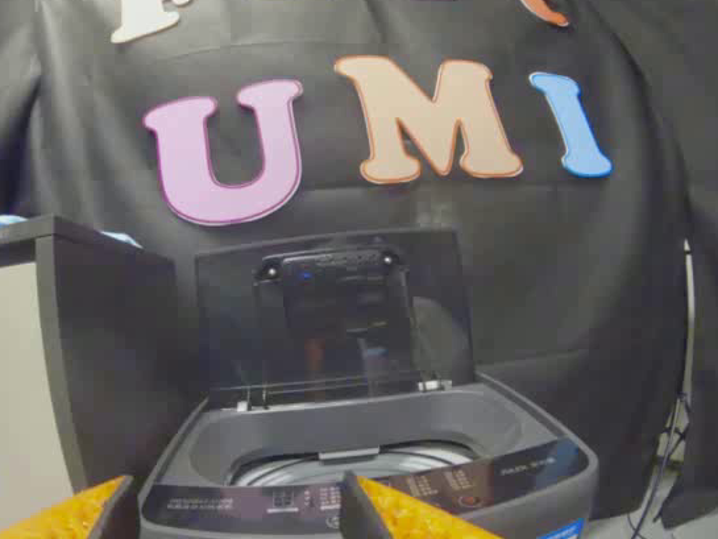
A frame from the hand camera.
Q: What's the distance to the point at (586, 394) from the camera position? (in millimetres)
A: 798mm
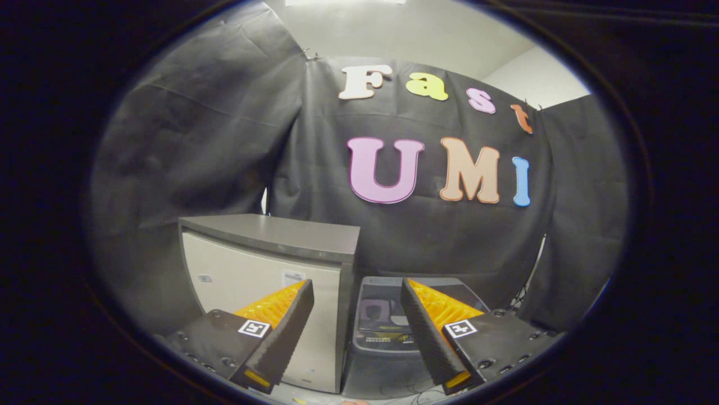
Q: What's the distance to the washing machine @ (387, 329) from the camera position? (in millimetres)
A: 338mm
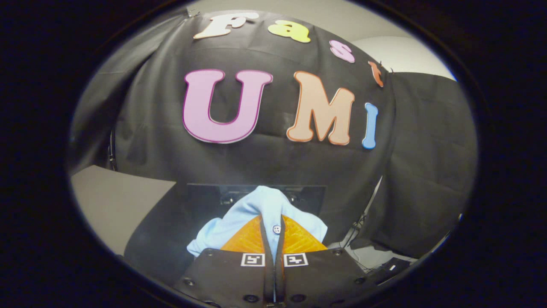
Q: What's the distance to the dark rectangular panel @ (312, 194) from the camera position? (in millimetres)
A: 342mm
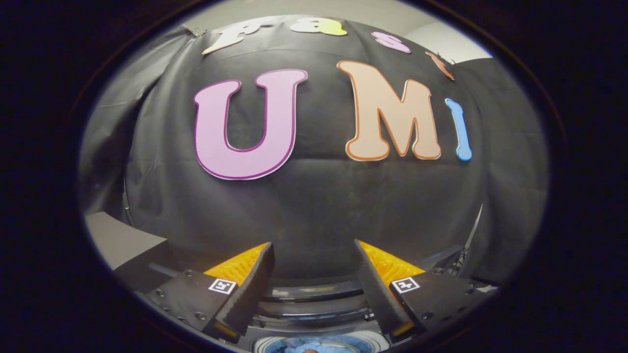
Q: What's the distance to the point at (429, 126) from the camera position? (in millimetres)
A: 355mm
